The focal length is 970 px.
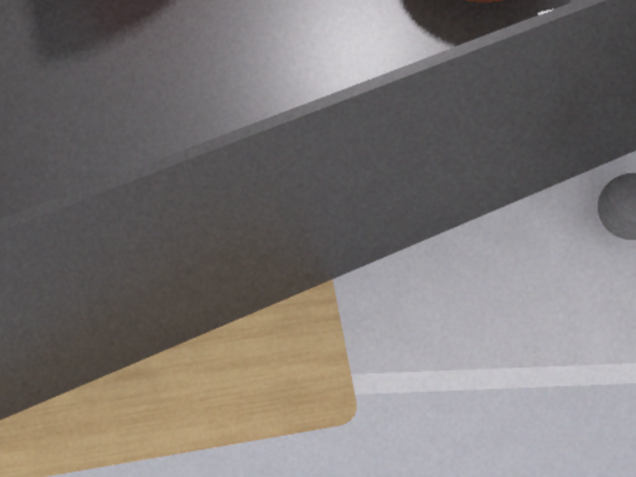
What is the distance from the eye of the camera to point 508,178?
1.845 feet

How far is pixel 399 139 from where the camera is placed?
47.2cm

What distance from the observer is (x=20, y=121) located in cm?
62.6

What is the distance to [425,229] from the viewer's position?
57.0cm

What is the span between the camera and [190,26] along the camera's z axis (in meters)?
0.663

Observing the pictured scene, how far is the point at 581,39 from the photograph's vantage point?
1.537 ft

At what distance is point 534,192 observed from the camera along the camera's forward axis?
595mm

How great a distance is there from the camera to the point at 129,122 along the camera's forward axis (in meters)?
0.625

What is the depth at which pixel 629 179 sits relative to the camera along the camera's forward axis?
557mm

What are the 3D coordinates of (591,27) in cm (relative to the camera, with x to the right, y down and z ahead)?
(13.2, -10.2, 46.4)
